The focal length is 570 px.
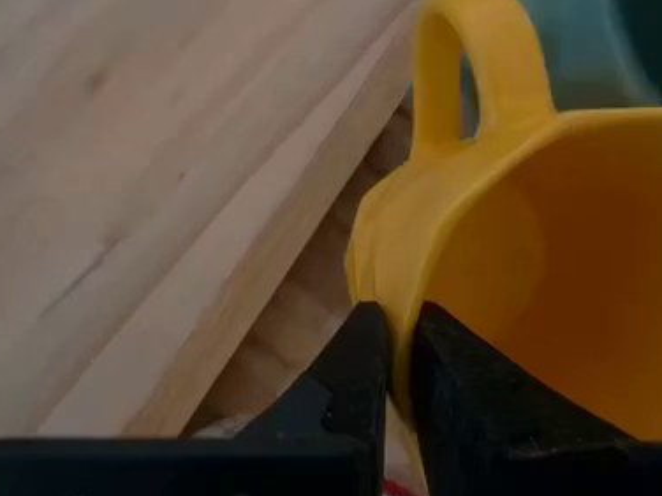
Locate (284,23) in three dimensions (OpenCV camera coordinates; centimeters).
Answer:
(-1.8, -9.0, 22.7)

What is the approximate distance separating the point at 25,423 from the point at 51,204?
75 mm

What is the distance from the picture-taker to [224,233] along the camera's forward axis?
0.704 feet

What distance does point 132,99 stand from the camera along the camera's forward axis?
0.213m

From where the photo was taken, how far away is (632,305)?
14.9 cm

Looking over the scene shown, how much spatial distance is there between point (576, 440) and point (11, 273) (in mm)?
197

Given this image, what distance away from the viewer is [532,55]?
105 millimetres

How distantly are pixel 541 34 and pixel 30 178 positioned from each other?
0.175m

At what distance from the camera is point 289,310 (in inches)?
8.44

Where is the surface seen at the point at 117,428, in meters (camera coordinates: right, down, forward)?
(-0.074, 0.063, 0.201)

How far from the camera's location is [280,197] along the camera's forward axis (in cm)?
21.9

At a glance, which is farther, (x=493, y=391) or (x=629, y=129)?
(x=629, y=129)

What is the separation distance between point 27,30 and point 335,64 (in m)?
0.115

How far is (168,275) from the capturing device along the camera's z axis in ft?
0.688

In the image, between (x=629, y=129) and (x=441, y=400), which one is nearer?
(x=441, y=400)

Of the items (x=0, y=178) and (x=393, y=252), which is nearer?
(x=393, y=252)

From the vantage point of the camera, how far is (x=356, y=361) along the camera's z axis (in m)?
0.079
